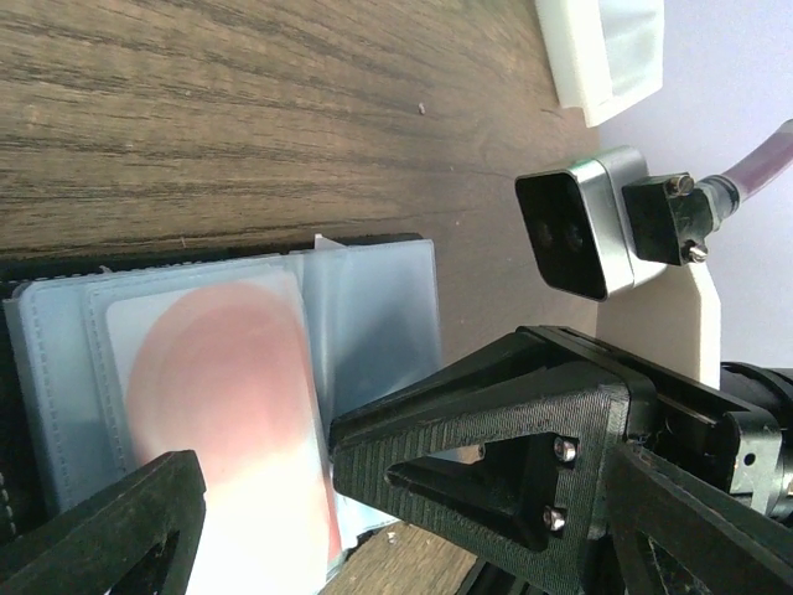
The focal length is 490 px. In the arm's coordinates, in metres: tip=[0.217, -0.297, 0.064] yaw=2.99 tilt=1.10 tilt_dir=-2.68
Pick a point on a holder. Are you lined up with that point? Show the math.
Holder: at (372, 310)
Going straight down, the gripper lands at: (249, 455)
Error right in the image ~ 0.048 m
Error up in the image ~ 0.039 m
Image right, in the arm's axes = (cos(yaw), sin(yaw)) = (cos(2.99), sin(2.99)) = (-0.989, 0.151)
Image up, in the arm's axes = (-sin(yaw), cos(yaw)) = (-0.151, -0.989)
Move = error right * image right + error up * image up = 0.048 * (-0.989, 0.151) + 0.039 * (-0.151, -0.989) = (-0.053, -0.031) m
New position = tip + move = (0.217, -0.297) + (-0.053, -0.031) = (0.164, -0.328) m
Length of the move = sqrt((-0.053)**2 + (-0.031)**2) = 0.061 m
Lined up (within 0.02 m)? 0.061 >= 0.02, so no
